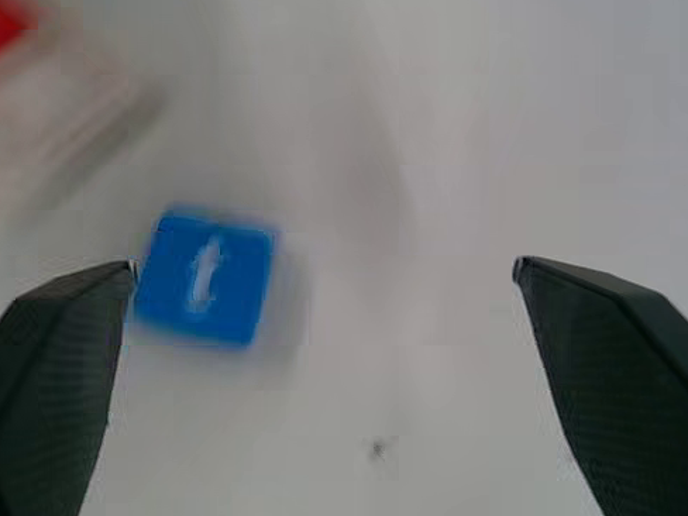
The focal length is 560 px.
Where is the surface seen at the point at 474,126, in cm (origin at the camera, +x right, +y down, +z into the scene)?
(4.5, -4.6, 19.3)

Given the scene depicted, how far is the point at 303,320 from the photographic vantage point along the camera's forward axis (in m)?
0.168

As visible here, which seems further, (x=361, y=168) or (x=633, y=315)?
(x=361, y=168)

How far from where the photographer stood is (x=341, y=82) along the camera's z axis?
0.193 meters

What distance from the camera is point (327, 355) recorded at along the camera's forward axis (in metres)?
0.167

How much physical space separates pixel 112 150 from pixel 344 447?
117mm

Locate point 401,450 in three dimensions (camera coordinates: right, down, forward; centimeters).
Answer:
(1.6, 5.4, 16.1)

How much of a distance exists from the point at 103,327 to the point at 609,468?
0.249 ft

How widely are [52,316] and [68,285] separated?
14 mm

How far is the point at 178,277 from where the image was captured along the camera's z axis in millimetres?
151

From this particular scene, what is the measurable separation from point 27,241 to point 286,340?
85 millimetres

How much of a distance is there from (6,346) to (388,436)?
0.388 ft

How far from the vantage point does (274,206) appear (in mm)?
177

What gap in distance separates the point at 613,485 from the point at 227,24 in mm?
181

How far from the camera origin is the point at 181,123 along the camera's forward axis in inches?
7.09

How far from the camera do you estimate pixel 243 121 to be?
0.184 meters

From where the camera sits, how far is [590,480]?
84 mm

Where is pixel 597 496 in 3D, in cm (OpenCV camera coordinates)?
(3.6, 3.4, 8.3)

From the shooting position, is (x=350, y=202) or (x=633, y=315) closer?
(x=633, y=315)

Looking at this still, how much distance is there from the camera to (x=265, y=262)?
156 mm

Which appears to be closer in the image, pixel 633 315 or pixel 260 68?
pixel 633 315
